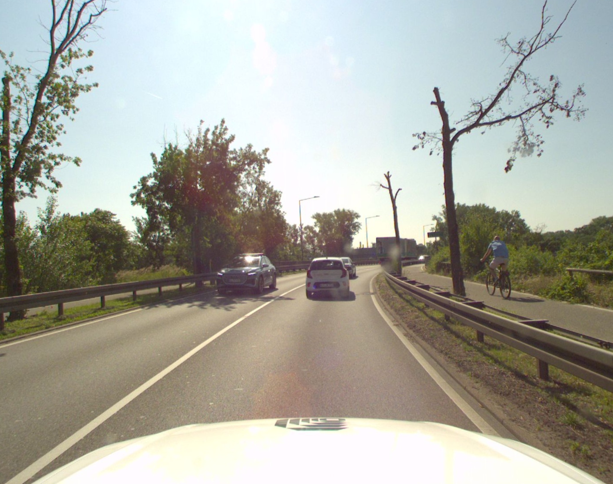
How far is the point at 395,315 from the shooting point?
1037 centimetres

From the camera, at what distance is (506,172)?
1019 centimetres

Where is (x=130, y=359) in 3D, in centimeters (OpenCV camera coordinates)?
(-264, 174, 638)

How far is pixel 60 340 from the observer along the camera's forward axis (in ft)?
26.5

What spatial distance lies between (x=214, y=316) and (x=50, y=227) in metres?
12.8

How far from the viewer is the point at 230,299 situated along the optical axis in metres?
15.5

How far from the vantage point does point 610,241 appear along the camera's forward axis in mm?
12599

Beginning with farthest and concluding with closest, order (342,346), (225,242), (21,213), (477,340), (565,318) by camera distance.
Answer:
(225,242), (21,213), (565,318), (342,346), (477,340)

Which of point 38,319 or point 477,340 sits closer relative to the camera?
point 477,340

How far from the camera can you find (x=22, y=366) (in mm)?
5969

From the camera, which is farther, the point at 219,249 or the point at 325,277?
the point at 219,249

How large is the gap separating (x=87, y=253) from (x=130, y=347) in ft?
65.4

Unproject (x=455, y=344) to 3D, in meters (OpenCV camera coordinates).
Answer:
(2.23, 1.53, 6.46)

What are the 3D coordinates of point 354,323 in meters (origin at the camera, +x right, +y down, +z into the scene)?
(1.06, 1.81, 9.63)

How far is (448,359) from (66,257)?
1949 cm

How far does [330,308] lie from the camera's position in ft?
41.0

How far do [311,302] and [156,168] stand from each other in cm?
1021

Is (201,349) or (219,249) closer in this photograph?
(201,349)

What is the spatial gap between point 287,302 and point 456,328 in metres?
7.42

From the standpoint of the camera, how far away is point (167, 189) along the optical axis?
65.9ft

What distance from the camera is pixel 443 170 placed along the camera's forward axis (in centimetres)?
1005

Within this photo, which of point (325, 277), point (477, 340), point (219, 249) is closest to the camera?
point (477, 340)

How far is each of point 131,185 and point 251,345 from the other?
51.5 ft
